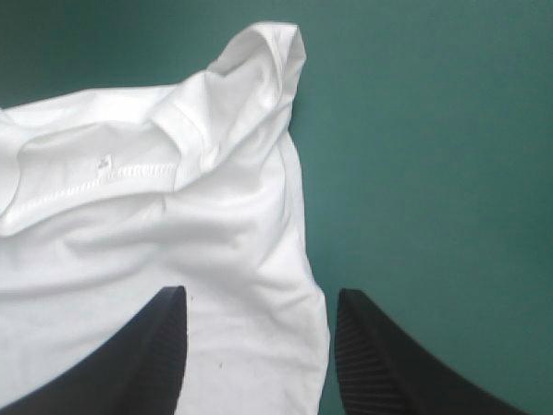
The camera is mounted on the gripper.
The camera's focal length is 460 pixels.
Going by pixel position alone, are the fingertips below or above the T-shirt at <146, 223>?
below
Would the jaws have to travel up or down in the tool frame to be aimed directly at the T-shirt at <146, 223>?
down
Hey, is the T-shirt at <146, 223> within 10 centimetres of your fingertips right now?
no
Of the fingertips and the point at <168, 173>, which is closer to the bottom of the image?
the fingertips
